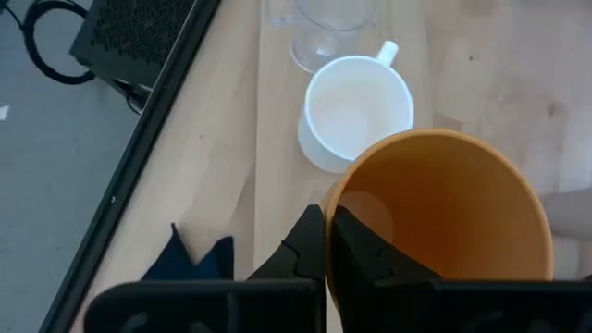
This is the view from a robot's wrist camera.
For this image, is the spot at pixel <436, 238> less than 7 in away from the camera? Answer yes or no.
yes
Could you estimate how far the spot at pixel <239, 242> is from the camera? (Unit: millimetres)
337 mm
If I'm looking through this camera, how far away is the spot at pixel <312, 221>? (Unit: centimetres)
9.0 cm
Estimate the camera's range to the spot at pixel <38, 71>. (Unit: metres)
1.154 m
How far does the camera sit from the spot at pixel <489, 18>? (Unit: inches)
16.6 in
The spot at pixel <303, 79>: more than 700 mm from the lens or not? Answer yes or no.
no
